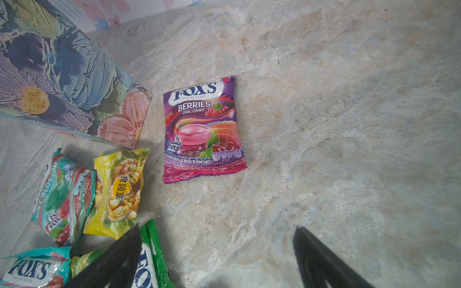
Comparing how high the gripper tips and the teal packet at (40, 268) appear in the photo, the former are higher.
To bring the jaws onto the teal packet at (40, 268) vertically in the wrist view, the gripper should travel 7.3 inches down.
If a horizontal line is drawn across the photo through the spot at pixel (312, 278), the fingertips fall above it.
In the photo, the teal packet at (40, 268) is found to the left of the gripper.
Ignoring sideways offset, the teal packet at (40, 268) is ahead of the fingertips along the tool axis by 3.2 inches.
